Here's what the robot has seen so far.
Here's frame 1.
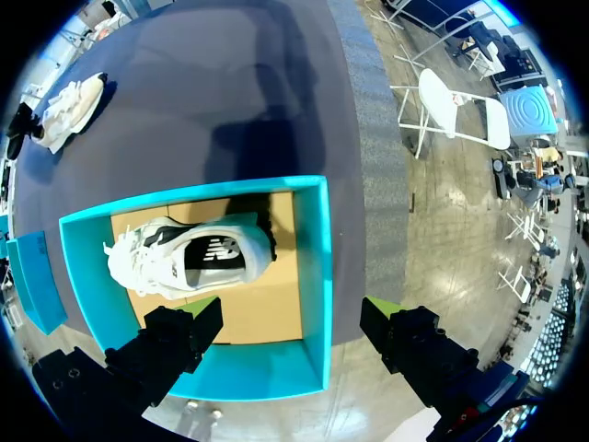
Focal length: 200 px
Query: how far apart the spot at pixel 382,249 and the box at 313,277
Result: 20.0 centimetres
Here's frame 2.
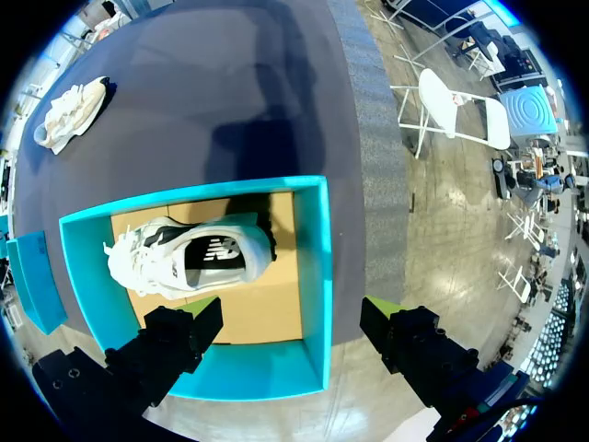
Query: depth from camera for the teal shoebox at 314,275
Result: 22.0 centimetres
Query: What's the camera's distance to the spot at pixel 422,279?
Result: 134.9 centimetres
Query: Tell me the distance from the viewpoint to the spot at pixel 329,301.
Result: 19.0 centimetres
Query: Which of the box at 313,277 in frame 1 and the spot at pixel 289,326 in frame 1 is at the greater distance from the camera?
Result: the spot at pixel 289,326 in frame 1
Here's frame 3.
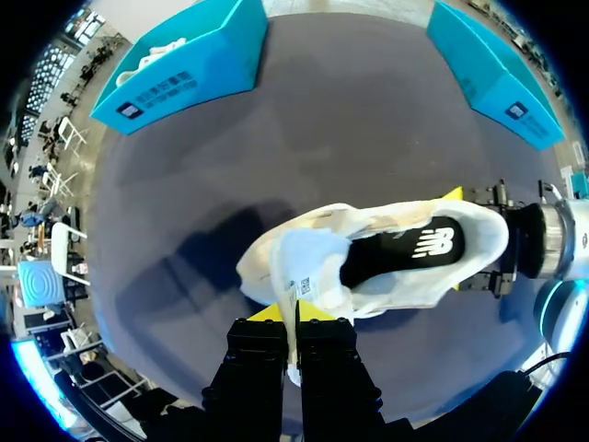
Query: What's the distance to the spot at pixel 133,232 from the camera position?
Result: 29.2 centimetres
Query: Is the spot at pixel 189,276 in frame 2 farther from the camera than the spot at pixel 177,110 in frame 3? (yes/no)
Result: no
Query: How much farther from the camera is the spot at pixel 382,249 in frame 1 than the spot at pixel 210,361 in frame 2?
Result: 8.6 centimetres
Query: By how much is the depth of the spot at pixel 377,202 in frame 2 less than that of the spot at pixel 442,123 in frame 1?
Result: 36.6 centimetres
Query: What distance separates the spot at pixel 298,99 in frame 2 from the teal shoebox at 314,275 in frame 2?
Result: 28.5 centimetres
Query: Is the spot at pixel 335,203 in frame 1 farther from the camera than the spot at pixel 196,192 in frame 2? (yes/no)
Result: yes
